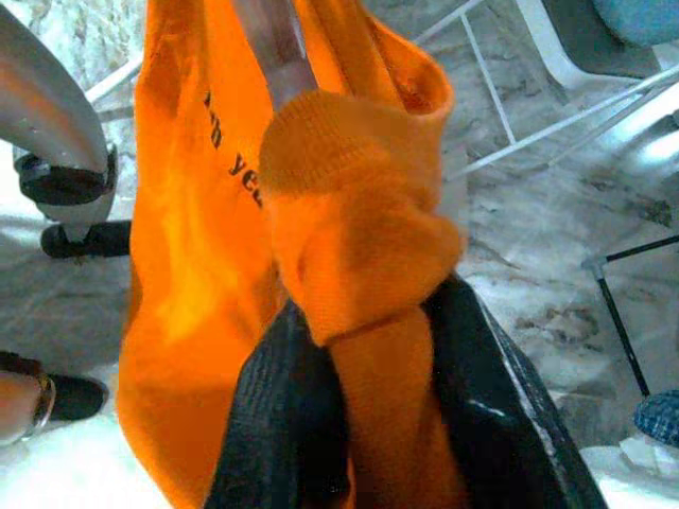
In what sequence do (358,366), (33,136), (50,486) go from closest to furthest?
(358,366), (33,136), (50,486)

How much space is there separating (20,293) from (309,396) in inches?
33.69

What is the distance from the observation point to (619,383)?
3.651 feet

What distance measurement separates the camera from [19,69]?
0.340m

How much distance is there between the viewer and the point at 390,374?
5.9 cm

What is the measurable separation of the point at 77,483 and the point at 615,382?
3.968ft

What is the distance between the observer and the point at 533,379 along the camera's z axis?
2.45 inches

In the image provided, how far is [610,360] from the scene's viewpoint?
3.695 ft

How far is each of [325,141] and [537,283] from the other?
1171mm

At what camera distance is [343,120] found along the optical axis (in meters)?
0.068

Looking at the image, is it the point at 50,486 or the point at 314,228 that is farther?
the point at 50,486

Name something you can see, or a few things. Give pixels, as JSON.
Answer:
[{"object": "hanger bar", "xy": [273, 41]}]

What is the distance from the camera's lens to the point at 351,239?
6.2 cm

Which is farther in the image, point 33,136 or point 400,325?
point 33,136

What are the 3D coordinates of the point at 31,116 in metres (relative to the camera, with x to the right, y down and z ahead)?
(-0.264, -0.114, 0.368)

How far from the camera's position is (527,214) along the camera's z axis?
1173 millimetres

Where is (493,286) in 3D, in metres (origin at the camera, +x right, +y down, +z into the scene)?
(0.381, 0.094, 1.060)

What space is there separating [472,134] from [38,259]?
1050mm
